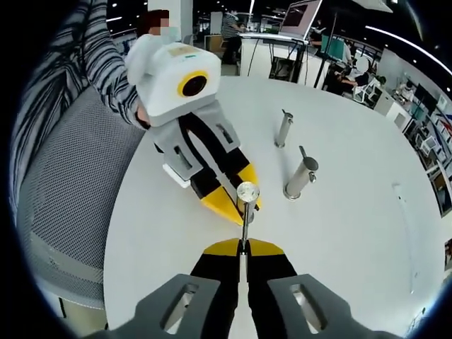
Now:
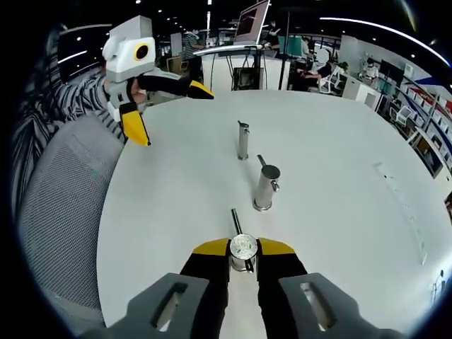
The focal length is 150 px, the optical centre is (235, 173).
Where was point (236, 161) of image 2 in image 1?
[273, 147]
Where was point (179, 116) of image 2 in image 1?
[219, 92]
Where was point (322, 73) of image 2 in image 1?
[358, 81]
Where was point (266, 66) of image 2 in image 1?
[307, 62]
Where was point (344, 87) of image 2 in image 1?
[377, 100]
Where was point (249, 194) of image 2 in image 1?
[281, 181]
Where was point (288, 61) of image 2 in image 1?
[327, 62]
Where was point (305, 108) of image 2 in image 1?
[340, 113]
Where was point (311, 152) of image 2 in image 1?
[341, 156]
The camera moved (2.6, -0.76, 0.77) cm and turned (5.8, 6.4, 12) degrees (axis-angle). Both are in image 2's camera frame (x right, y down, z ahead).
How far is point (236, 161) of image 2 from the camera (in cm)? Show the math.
Match in image 1: (273, 147)
Lens distortion: small
Corrected for the turn = (273, 147) rotated by (-5.8, -6.4, -12) degrees = (251, 157)
Shift in x = 251 - 236 = 15 px
Pixels from centre = 251 - 235 = 16 px
Depth = (focal length · move right - pixels from centre · move ahead) / shift = (150 · 2.6 - 16 · 0.77) / 15 = (390 - 12.32) / 15 = 377.68 / 15 = 25.2 cm
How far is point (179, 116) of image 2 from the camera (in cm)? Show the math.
Match in image 1: (219, 92)
Lens distortion: too large to triangulate
Depth by eye ≈ 36.2 cm
